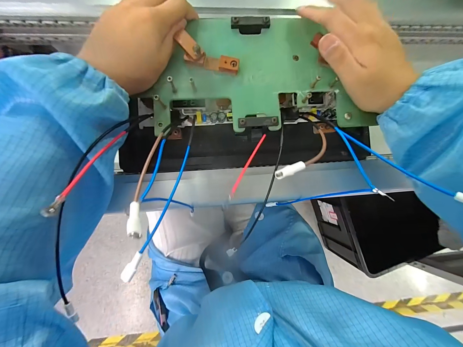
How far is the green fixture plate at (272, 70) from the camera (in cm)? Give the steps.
Edges: (154, 125), (375, 114)
Real span ≈ 25.2 cm
Apparent span = √((375 − 154)² + (125 − 114)²) = 221 px
Focal length ≈ 200 px
Depth = focal length × real span / apparent span = 200 × 25.2 / 221 = 22.8 cm
